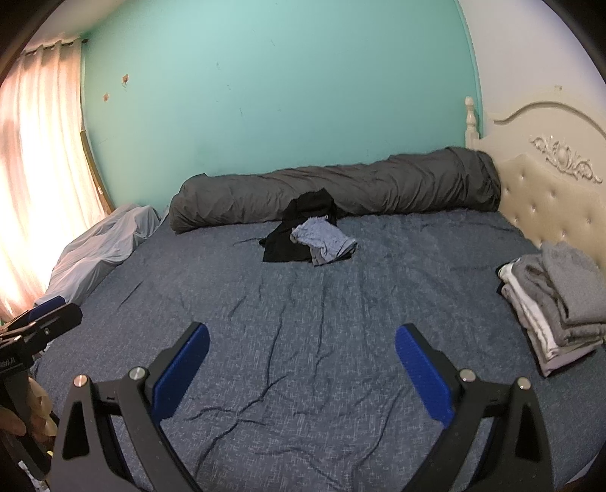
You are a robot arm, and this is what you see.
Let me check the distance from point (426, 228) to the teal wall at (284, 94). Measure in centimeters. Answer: 94
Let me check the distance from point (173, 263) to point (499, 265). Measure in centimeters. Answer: 129
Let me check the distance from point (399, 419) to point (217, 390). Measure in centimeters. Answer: 40
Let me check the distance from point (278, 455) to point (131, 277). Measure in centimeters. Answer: 100
